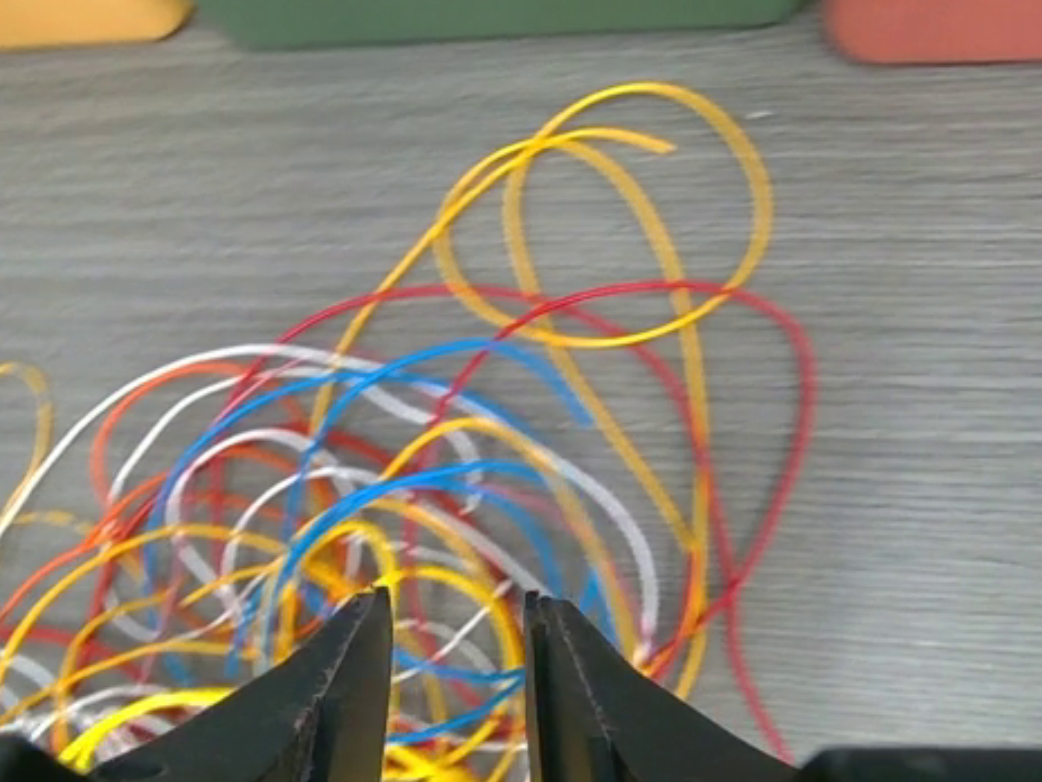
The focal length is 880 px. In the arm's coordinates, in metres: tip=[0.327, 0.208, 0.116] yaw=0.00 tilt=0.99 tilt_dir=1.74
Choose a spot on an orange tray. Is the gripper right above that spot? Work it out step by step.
Orange tray: pixel (883, 21)
Spot straight below the gripper: (550, 614)
Offset right in the picture ≈ 0.086 m
Offset up in the picture ≈ 0.146 m
Picture right, in the arm's axes = (cos(yaw), sin(yaw)) = (cos(0.00), sin(0.00)) = (1.000, 0.000)
Picture up, in the arm's axes = (-sin(yaw), cos(yaw)) = (0.000, 1.000)
Move = offset right × picture right + offset up × picture up = 0.086 × (1.000, 0.000) + 0.146 × (0.000, 1.000) = (0.086, 0.146) m
New position = tip + move = (0.327, 0.208) + (0.086, 0.146) = (0.413, 0.354) m
Length of the move = √(0.086² + 0.146²) = 0.169 m
Lined up (within 0.02 m)? 0.169 ≥ 0.02, so no
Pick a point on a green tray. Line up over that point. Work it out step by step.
Green tray: pixel (270, 12)
Spot straight below the gripper: (550, 614)
Offset right in the picture ≈ -0.076 m
Offset up in the picture ≈ 0.170 m
Picture right, in the arm's axes = (cos(yaw), sin(yaw)) = (cos(0.00), sin(0.00)) = (1.000, 0.000)
Picture up, in the arm's axes = (-sin(yaw), cos(yaw)) = (0.000, 1.000)
Move = offset right × picture right + offset up × picture up = -0.076 × (1.000, 0.000) + 0.170 × (0.000, 1.000) = (-0.076, 0.170) m
New position = tip + move = (0.327, 0.208) + (-0.076, 0.170) = (0.251, 0.378) m
Length of the move = √((-0.076)² + 0.170²) = 0.186 m
Lined up before the move (within 0.02 m)? 0.186 ≥ 0.02, so no
